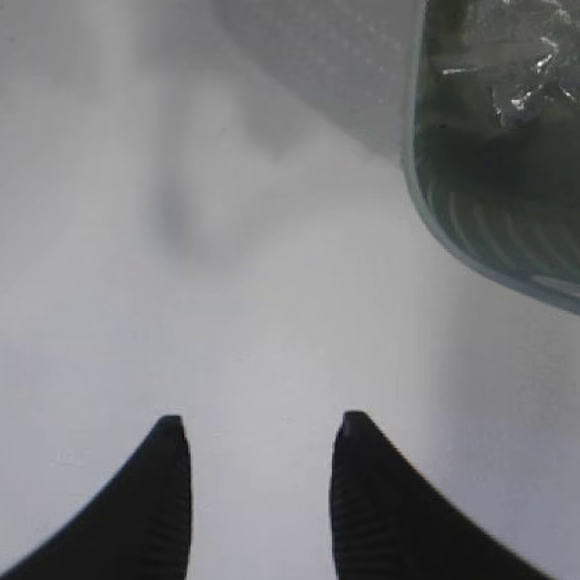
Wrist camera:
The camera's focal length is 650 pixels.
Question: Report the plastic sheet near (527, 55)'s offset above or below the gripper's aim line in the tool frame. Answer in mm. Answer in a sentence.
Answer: The gripper's vertical error to the plastic sheet near (527, 55), expressed in its own frame, is 57 mm up.

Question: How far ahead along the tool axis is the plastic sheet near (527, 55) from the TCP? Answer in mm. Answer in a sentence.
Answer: The forward offset of the plastic sheet near (527, 55) from the gripper's fingertips along the approach axis is 110 mm.

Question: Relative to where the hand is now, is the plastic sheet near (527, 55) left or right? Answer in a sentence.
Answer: In this image, the plastic sheet near (527, 55) sits on the gripper's right.

